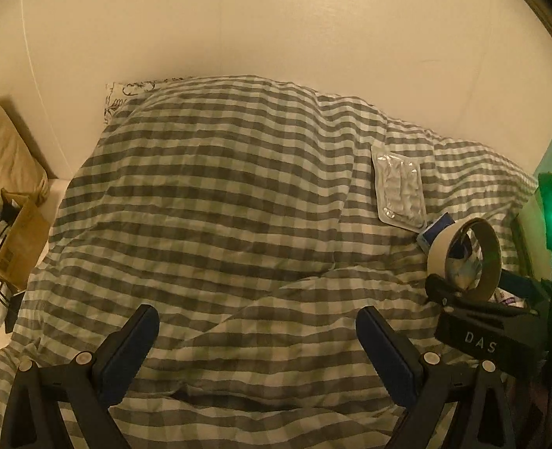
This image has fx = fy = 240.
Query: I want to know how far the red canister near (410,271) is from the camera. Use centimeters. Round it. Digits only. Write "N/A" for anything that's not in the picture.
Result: N/A
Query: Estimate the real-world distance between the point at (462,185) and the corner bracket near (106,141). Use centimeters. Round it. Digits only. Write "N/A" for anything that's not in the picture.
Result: N/A
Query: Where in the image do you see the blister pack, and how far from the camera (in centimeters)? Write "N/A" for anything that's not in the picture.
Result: (399,190), 22 centimeters
